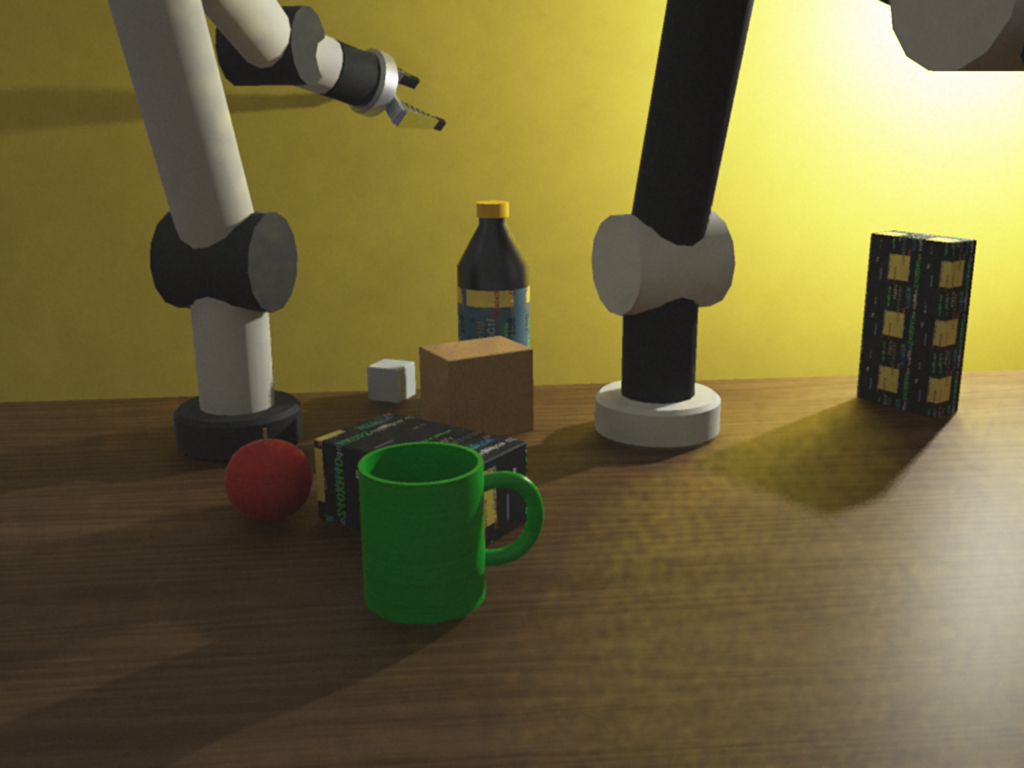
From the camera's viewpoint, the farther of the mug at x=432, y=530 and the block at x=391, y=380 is the block.
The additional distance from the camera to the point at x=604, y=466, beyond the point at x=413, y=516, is 26.2 centimeters.
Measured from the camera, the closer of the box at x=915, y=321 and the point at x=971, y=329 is the box at x=915, y=321.
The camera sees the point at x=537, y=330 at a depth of 140.7 centimeters.
